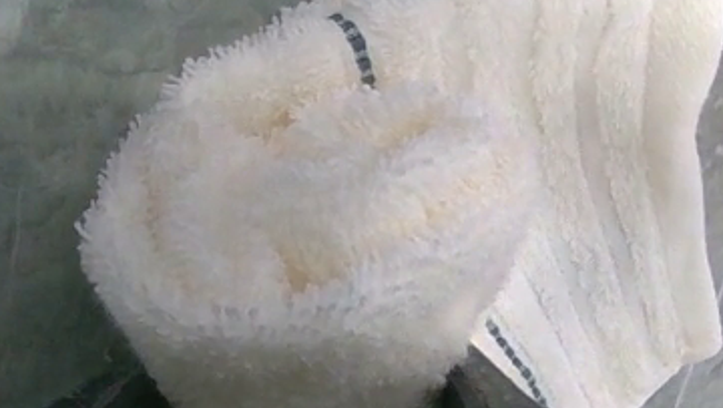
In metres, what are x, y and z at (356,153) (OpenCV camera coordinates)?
(-0.001, -0.007, 0.118)

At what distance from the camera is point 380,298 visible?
108 mm

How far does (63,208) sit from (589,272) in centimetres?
12.2

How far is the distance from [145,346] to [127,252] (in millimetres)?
12

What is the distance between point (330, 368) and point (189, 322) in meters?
0.02

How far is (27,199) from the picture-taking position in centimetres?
12.7

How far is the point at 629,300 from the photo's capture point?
0.700ft

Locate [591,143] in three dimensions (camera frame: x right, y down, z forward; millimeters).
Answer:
(48, -12, 183)

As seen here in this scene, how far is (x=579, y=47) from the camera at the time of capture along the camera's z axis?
0.541 ft

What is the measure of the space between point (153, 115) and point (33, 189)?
0.02m

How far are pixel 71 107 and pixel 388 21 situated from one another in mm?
51

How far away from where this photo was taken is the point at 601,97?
176 millimetres

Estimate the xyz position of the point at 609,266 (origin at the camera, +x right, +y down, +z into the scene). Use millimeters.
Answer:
(59, 15, 206)

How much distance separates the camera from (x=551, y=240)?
193 millimetres

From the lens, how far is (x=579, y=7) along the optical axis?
16.0cm

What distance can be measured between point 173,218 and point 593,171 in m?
0.11

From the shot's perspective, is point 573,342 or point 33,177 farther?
point 573,342

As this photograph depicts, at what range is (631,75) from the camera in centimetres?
17.5

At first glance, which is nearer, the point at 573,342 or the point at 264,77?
the point at 264,77

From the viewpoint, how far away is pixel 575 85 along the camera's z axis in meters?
0.17
